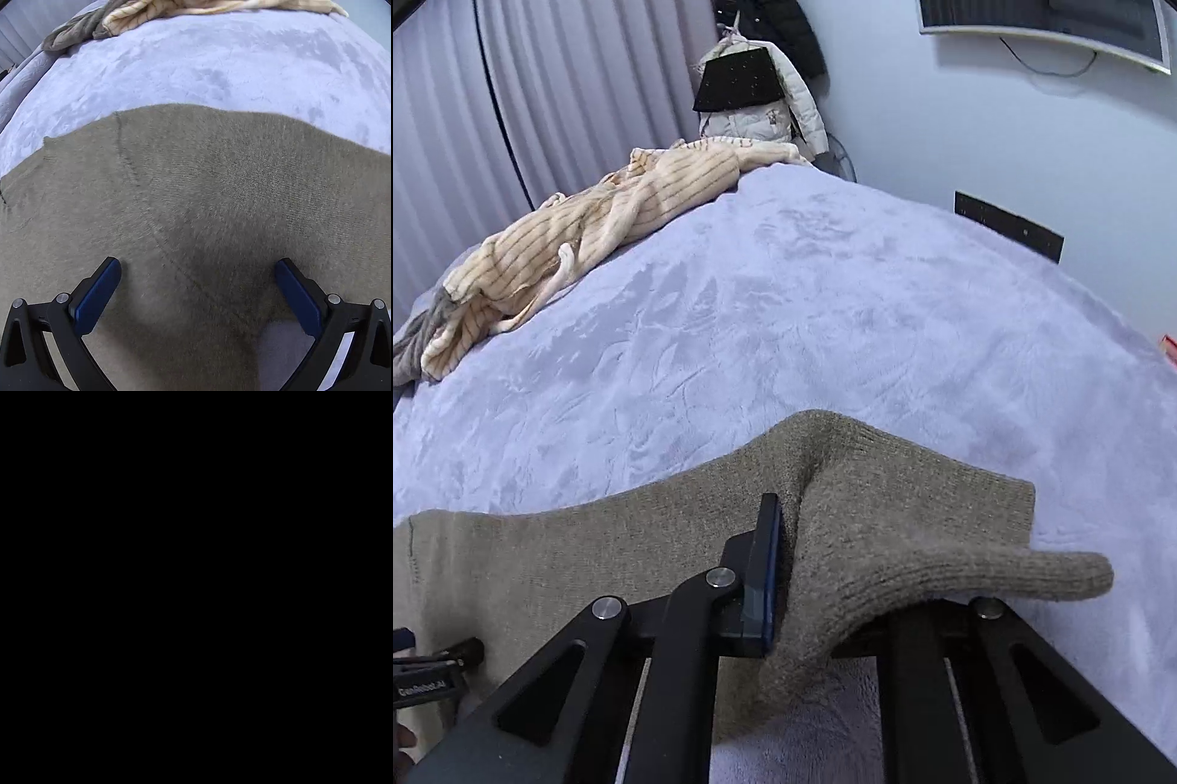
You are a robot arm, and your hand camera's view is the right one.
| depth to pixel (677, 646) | 5.4 cm |
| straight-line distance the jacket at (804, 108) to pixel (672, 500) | 152.4 cm |
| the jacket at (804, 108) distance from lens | 114.4 cm |
